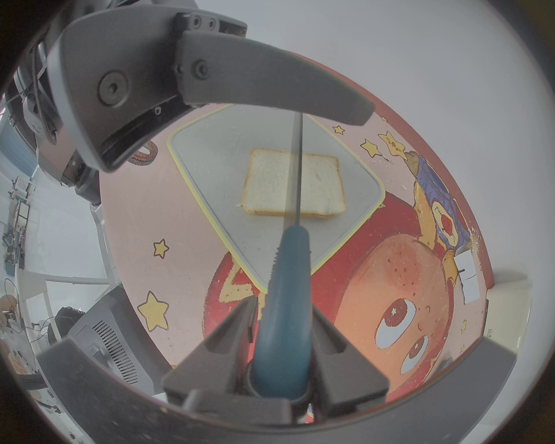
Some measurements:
Calculate the distance from point (208, 171) to the bread near (324, 185). Report lengths in cm. Leave out the unit.
13.2
what depth is point (227, 261) at
Report lengths in cm. Leave out the unit.
13.8
What's the camera depth reading for point (389, 264) in cm? Leave out the unit.
14.9
From this vantage point, how far off is point (208, 171) in cm? Leave out the unit.
16.1
